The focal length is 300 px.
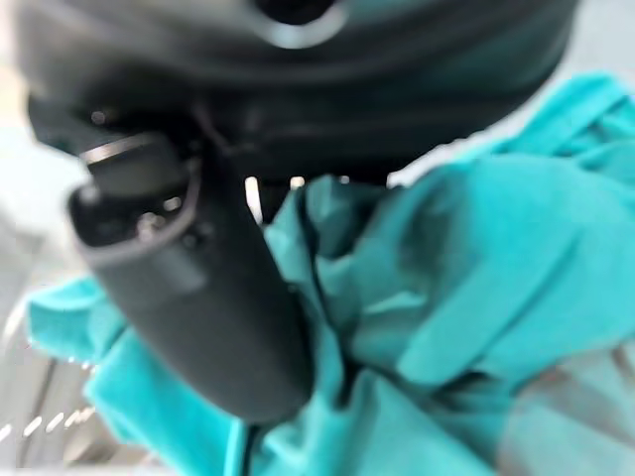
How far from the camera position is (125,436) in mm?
93

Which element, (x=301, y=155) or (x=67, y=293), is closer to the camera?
(x=301, y=155)

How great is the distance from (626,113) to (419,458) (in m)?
0.134

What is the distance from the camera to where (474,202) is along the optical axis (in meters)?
0.082

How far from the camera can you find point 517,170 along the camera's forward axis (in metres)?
0.083

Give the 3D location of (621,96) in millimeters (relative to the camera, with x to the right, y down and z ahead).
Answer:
(108, -54, 103)

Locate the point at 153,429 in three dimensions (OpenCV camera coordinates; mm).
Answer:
(-49, 55, 90)

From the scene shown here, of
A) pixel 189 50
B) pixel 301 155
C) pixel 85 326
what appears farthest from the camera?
pixel 85 326

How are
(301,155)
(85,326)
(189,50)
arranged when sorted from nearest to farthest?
(189,50)
(301,155)
(85,326)

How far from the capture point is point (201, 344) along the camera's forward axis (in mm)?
68

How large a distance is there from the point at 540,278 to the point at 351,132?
6.1cm

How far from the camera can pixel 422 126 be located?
0.063 meters

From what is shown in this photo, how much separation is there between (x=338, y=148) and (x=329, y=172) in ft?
0.060

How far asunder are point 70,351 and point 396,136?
0.414 feet

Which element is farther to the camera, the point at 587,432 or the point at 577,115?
the point at 577,115

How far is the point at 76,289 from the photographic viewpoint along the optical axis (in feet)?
0.349

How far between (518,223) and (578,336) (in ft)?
0.108

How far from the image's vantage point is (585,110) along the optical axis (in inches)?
4.30

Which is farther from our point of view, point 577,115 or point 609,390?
point 577,115

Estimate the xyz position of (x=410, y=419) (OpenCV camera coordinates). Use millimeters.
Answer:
(24, 45, 78)

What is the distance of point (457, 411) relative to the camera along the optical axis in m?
0.081

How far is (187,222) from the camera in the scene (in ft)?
0.181
